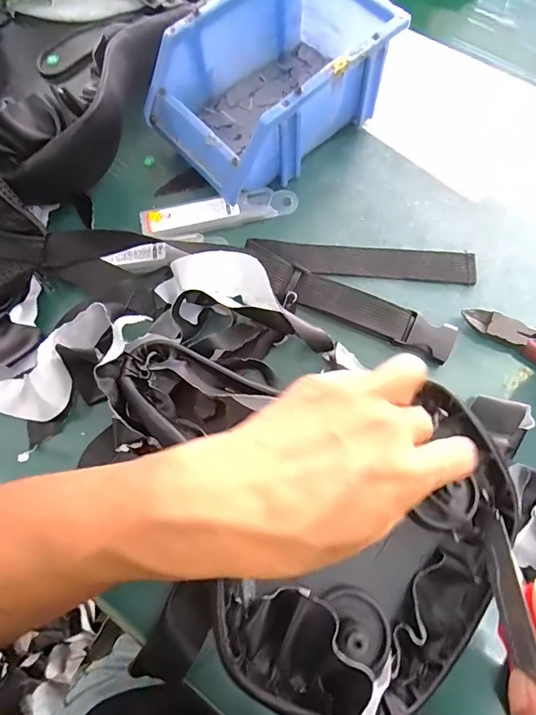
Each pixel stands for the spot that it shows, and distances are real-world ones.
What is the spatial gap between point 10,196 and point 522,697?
0.414 m

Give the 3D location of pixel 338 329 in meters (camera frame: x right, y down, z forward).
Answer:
(0.053, -0.021, 0.340)

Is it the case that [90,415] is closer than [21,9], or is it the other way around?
[90,415]

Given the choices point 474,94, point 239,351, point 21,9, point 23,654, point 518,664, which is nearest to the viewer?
point 518,664

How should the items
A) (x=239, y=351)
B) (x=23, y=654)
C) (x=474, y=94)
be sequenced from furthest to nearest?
(x=23, y=654) > (x=474, y=94) > (x=239, y=351)

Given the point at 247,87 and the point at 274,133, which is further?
the point at 247,87

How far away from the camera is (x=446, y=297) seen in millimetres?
347

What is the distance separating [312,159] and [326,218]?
0.060 m

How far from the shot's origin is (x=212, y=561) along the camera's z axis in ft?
0.519

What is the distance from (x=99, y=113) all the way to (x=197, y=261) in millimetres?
129

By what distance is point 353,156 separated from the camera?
0.395 meters

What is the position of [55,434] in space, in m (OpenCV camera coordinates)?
(-0.152, 0.055, 0.326)

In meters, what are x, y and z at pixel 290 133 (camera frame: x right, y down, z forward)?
(0.016, -0.163, 0.334)

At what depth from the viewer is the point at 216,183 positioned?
0.358 m

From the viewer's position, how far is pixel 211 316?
34.3 centimetres

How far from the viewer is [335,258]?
0.360 meters

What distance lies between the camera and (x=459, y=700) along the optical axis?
285mm

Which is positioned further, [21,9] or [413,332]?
[21,9]

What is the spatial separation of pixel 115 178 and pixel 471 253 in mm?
296

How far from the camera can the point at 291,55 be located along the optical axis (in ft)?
1.390

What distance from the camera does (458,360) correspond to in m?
0.328

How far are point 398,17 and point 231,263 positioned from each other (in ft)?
0.713

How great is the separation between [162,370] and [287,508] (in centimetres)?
15.5
